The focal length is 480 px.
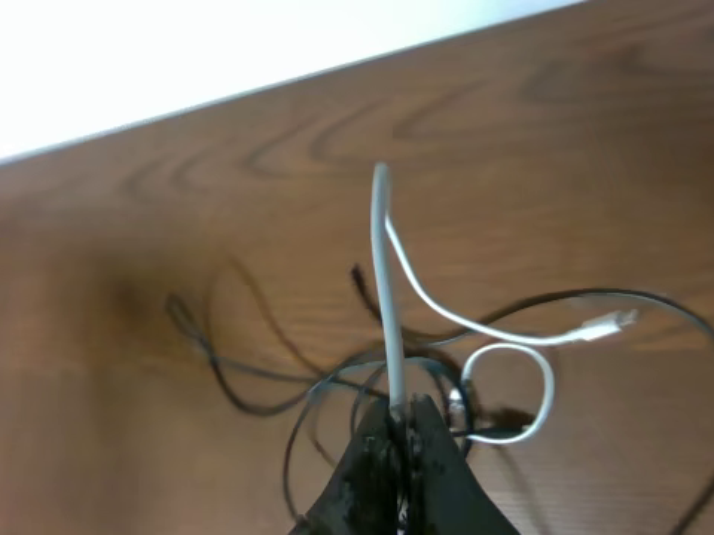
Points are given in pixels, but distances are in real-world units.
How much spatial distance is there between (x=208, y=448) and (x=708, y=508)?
45.2 centimetres

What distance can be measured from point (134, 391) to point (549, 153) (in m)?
0.528

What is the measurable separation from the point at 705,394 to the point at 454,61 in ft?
1.296

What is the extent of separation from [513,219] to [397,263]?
0.120 metres

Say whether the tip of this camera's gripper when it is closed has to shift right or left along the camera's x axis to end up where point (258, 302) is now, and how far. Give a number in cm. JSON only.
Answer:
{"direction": "left", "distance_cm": 11.4}

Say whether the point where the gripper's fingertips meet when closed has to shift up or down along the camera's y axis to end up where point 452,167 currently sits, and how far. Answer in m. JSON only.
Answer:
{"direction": "up", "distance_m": 0.136}

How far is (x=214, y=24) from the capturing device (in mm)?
526

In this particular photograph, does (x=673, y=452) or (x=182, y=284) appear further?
(x=182, y=284)

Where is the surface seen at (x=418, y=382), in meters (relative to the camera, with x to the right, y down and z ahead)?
(0.058, 0.106, 0.443)

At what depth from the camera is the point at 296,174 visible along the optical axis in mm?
564

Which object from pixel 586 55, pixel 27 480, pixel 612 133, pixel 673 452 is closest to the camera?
pixel 673 452

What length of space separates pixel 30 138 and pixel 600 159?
799mm

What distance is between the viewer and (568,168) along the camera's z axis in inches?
17.12

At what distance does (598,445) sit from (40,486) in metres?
0.631

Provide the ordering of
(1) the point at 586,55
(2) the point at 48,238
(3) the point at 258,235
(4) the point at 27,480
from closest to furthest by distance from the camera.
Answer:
(1) the point at 586,55 < (3) the point at 258,235 < (4) the point at 27,480 < (2) the point at 48,238

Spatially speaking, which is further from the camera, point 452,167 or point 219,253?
point 219,253

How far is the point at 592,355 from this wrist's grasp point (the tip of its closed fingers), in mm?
351

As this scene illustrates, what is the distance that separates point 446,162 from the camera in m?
0.489

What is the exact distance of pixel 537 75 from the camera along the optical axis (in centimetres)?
47.1

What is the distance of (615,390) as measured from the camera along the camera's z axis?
1.228ft

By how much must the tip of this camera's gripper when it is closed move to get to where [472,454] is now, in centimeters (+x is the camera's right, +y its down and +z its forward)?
(9.3, 12.6, 31.4)

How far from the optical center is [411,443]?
73 millimetres

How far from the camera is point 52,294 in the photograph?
2.250 ft

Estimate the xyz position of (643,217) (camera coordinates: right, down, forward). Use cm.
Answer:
(24.6, -4.3, 39.7)

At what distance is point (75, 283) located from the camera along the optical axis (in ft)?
2.209

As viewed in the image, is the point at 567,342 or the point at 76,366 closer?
the point at 567,342

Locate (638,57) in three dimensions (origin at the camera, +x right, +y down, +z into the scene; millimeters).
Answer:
(265, -198, 433)
